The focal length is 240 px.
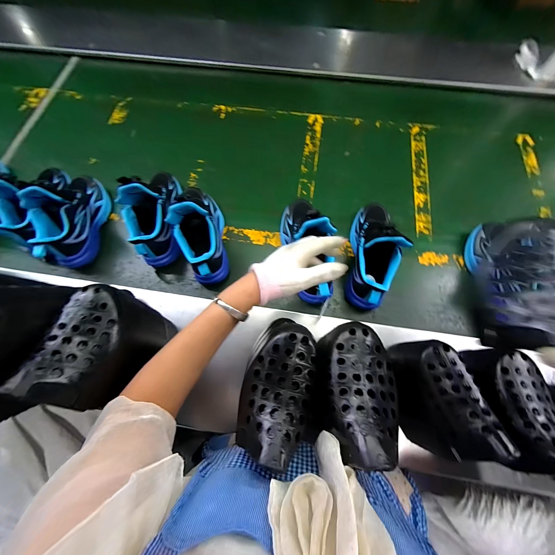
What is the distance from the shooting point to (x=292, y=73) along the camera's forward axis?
0.733 metres

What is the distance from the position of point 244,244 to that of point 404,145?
1.769ft

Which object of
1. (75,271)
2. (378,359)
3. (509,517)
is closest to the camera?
(378,359)

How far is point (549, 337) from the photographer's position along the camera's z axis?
20.8 centimetres

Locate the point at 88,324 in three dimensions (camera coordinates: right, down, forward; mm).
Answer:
(-231, 58, 288)

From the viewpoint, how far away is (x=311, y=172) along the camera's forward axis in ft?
2.107

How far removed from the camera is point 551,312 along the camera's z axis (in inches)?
8.51

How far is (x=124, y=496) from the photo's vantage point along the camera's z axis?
0.169m

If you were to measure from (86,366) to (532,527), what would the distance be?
0.754 metres

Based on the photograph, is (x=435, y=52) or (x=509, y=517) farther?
(x=435, y=52)

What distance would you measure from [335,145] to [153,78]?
0.662 meters

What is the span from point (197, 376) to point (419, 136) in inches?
33.03

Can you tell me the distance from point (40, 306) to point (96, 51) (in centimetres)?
100.8

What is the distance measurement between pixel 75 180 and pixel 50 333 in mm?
500

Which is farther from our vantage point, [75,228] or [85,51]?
[85,51]

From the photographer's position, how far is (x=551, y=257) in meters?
0.235

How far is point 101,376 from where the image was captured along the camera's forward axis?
0.947ft

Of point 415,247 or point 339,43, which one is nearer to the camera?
point 415,247

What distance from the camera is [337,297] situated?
532mm

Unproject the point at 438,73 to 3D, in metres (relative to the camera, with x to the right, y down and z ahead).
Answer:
(0.586, -0.741, 0.856)

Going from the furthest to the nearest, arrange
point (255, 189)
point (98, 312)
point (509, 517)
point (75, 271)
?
point (255, 189)
point (75, 271)
point (509, 517)
point (98, 312)

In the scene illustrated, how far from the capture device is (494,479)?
15.56 inches

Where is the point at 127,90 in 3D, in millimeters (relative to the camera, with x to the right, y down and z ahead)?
(-491, -614, 772)
